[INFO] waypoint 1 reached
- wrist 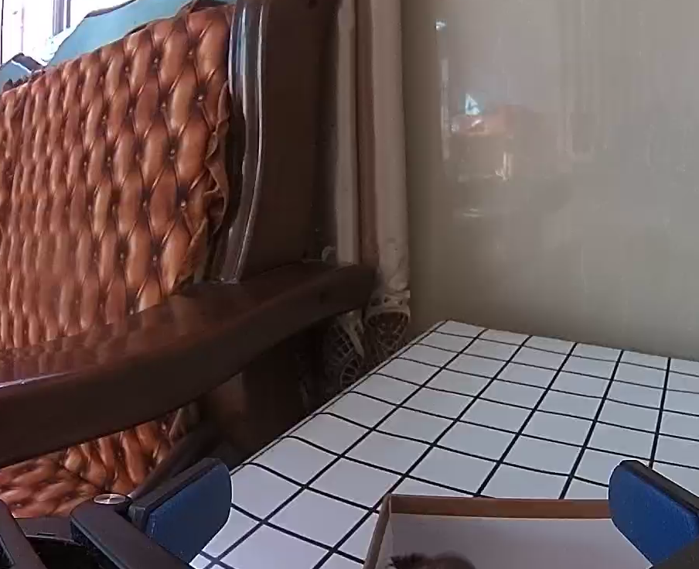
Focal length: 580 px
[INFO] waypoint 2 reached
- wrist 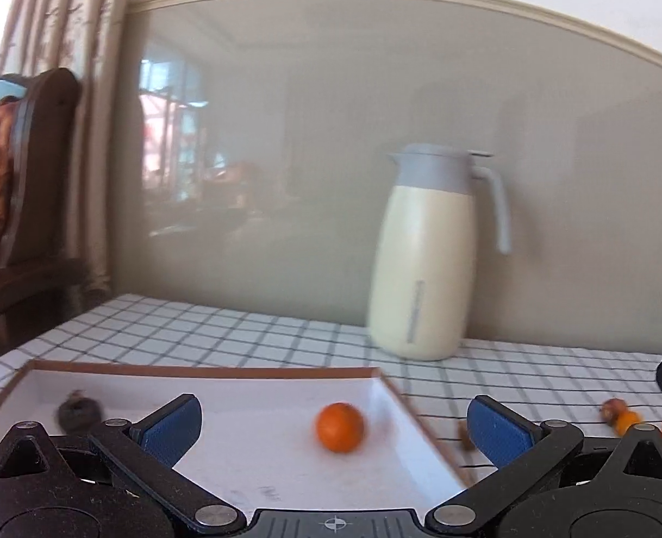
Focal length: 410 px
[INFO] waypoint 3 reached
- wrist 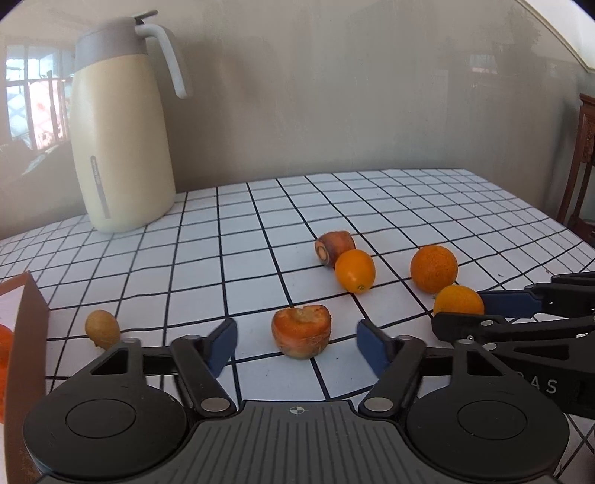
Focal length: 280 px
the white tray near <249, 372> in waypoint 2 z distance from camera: 14 inches
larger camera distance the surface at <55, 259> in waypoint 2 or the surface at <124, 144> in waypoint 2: the surface at <124, 144> in waypoint 2
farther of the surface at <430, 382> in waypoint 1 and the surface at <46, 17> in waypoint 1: the surface at <46, 17> in waypoint 1
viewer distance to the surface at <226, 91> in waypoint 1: 21 inches
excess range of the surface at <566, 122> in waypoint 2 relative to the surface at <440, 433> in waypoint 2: 8 inches
